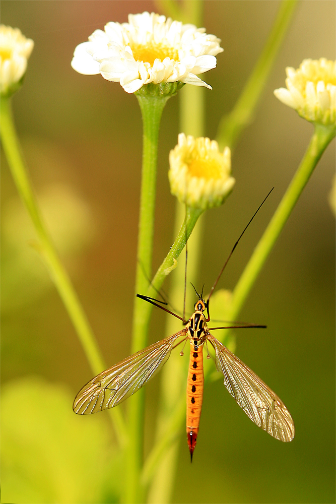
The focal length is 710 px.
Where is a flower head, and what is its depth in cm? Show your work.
Position in the image: (148, 53)
Endpoints: (74, 54), (222, 50)
Size in pixels = sqrt((222 - 74)**2 + (54 - 50)**2) = 148 px
Real size ~ 1.6 cm
Depth = focal length * real size / size in pixels = 710 * 1.6 / 148 = 7.7 cm
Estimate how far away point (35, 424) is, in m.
0.108
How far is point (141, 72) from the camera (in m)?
0.071
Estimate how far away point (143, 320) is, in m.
0.076
